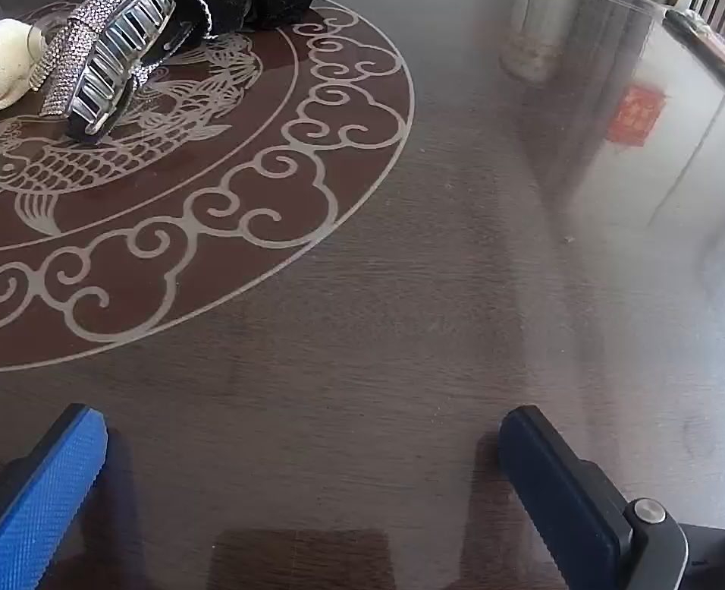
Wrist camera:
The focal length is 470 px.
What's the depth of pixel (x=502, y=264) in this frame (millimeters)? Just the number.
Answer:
154
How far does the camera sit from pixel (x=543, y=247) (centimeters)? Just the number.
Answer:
16.1
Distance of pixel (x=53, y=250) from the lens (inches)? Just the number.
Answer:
5.4
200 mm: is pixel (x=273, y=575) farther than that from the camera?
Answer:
No
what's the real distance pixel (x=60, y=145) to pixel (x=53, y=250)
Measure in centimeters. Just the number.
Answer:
6.5
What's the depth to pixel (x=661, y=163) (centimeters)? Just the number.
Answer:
20.8
